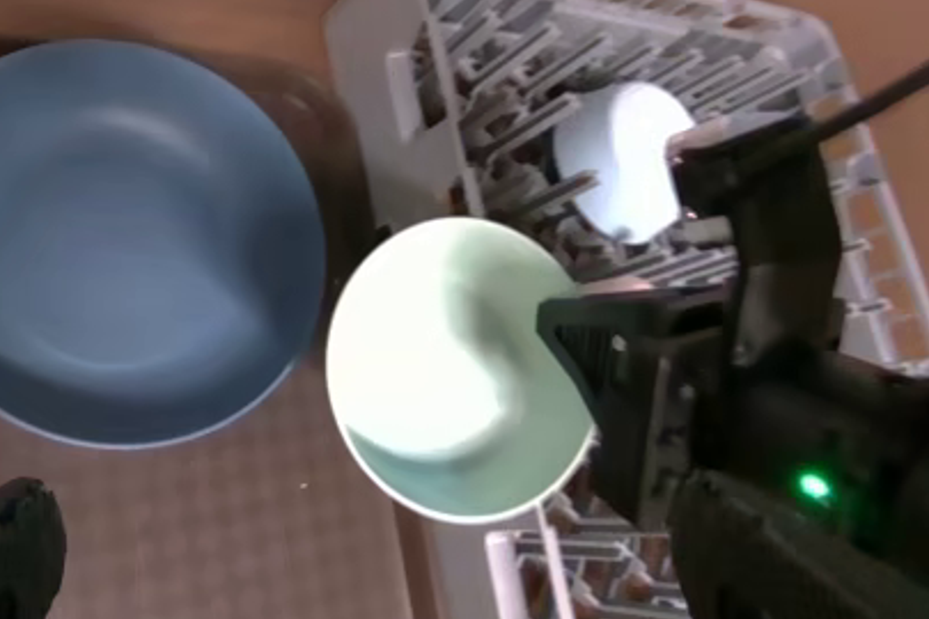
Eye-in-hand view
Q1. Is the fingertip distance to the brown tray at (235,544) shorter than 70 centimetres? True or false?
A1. true

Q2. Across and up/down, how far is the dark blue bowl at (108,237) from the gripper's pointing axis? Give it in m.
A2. left: 0.133; down: 0.094

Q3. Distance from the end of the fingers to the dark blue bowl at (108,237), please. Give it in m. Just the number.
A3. 0.329

